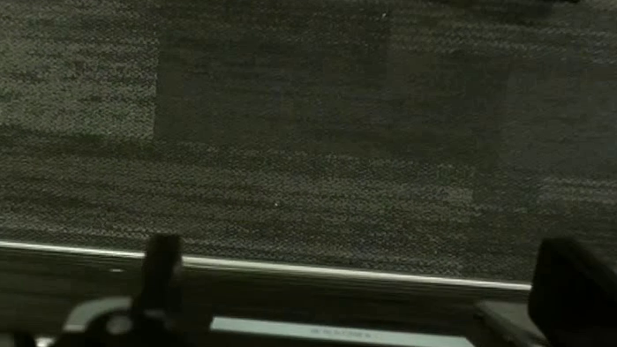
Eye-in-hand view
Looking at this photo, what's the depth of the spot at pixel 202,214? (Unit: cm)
100.3 cm

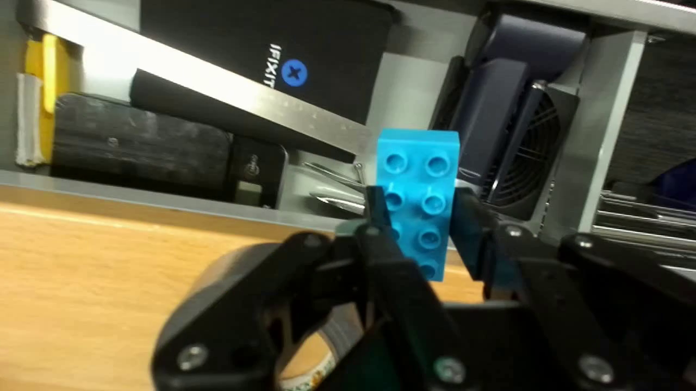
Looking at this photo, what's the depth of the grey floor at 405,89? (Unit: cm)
38.9 cm

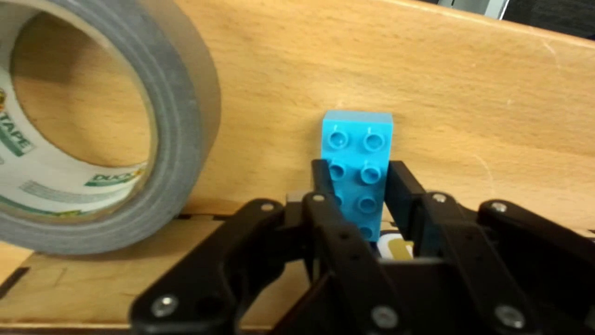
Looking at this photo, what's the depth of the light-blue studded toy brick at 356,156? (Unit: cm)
16.3 cm

